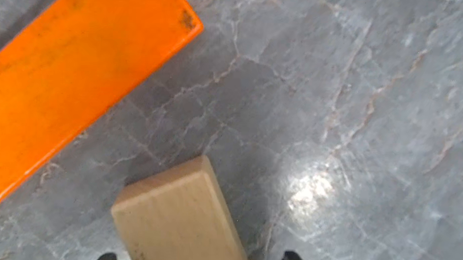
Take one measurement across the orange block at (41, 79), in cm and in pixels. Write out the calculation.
True size ≈ 2.9 cm
Opposite edges: (10, 42), (84, 128)
Size in pixels = sqrt((84 - 10)^2 + (128 - 42)^2) = 113 px
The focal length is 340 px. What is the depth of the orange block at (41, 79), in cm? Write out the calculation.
Depth = focal length * true size / size in pixels = 340 * 2.9 / 113 = 8.7 cm
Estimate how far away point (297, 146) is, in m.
0.105
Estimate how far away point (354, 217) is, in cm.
10.7
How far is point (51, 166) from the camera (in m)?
0.107
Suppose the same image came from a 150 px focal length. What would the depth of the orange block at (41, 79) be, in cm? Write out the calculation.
Depth = focal length * true size / size in pixels = 150 * 2.9 / 113 = 3.8 cm
